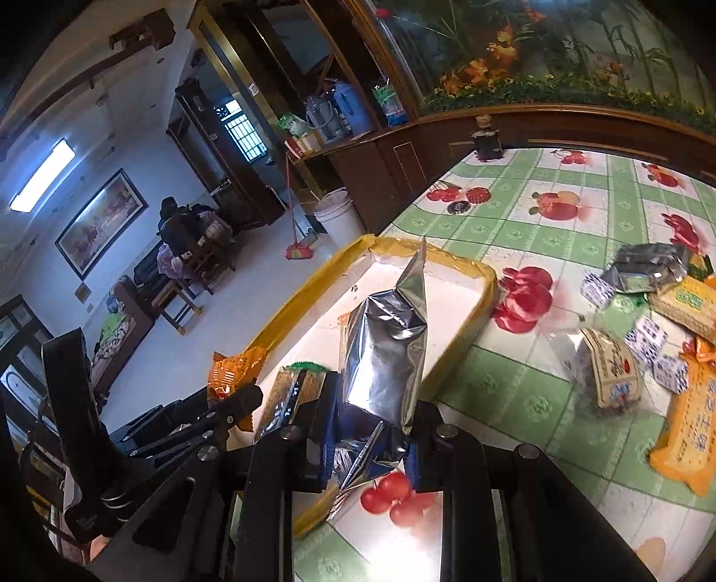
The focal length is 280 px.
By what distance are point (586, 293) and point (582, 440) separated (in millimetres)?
136

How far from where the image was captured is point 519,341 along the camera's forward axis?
0.207m

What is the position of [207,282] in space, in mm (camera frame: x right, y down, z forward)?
(-1895, -312, 2919)

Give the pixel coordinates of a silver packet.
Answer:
(385, 354)

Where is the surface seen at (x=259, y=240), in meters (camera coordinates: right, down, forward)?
(-1.336, -0.862, 3.246)

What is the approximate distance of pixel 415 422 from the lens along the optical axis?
3.49 inches

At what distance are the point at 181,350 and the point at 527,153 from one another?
2885mm

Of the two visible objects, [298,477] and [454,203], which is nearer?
[298,477]

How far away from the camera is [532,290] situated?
0.763 feet

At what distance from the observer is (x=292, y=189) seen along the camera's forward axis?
7.195 ft

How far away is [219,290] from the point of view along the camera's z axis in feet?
9.062

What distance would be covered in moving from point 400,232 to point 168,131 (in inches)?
212.34

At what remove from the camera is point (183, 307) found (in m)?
2.782

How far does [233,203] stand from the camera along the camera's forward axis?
3.599 meters

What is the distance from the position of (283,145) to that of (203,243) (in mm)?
1545

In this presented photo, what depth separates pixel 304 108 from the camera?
1654mm

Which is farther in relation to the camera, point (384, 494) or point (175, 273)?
point (175, 273)

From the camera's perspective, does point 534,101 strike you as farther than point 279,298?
No
